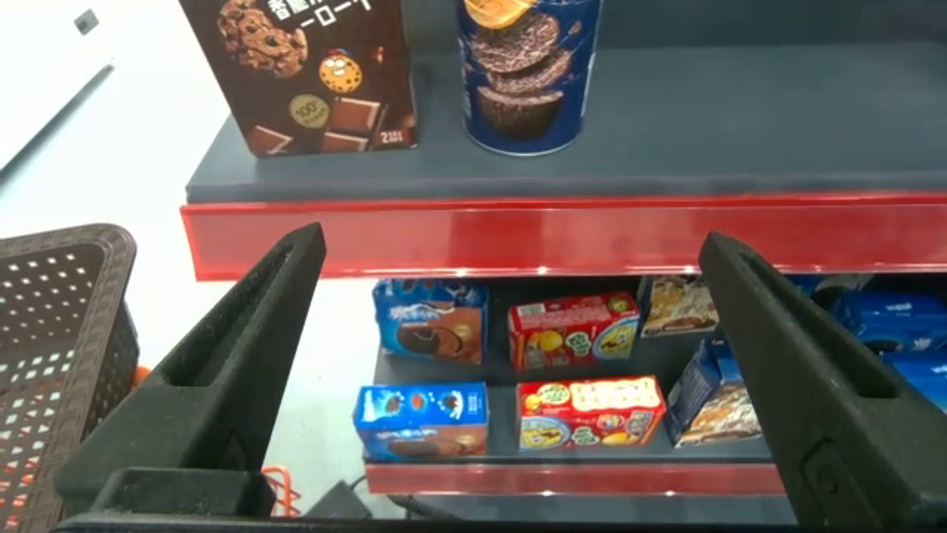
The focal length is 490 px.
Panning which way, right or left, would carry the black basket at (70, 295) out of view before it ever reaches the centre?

Right

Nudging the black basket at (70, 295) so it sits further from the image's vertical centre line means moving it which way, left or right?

Left

